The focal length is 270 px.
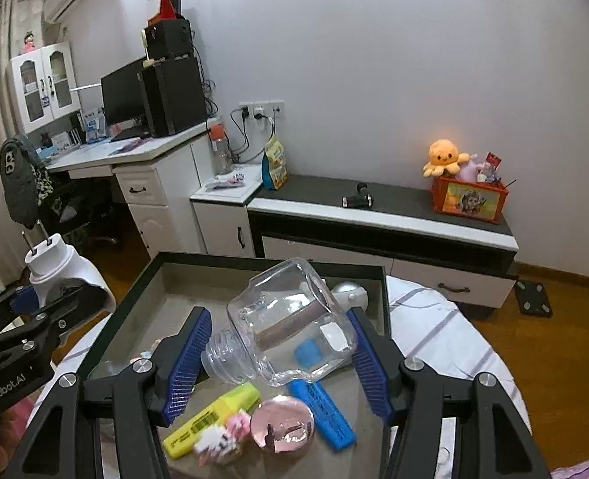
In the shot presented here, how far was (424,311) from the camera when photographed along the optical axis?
0.286 meters

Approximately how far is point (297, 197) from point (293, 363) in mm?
1116

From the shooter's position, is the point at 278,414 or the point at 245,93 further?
the point at 245,93

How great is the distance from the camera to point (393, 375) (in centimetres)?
6.7

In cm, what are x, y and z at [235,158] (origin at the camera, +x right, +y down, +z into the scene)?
(-32.3, -45.0, 143.7)

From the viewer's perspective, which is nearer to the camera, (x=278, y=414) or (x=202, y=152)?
(x=278, y=414)

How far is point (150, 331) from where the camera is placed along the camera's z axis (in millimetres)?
281

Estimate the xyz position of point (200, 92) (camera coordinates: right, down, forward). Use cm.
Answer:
(-46.4, -74.6, 117.2)

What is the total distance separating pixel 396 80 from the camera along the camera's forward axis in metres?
0.965

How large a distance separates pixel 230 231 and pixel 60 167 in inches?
49.60

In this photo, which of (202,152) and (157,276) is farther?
(202,152)

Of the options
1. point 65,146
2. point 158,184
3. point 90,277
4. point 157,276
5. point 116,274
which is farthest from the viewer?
point 65,146

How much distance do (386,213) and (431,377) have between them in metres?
1.035

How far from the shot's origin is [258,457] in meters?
0.171

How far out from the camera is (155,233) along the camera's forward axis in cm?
121.5

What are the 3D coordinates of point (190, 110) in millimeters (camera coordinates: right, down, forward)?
(-497, -634, 1158)

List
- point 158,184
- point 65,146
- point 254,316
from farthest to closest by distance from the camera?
1. point 65,146
2. point 158,184
3. point 254,316

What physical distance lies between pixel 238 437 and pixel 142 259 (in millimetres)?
1656

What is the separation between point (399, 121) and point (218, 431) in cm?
124.4

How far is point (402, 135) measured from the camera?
109.8 centimetres

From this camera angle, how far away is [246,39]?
102.9 cm

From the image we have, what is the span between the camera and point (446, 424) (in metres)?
0.174

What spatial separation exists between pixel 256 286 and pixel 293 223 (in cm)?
104.3
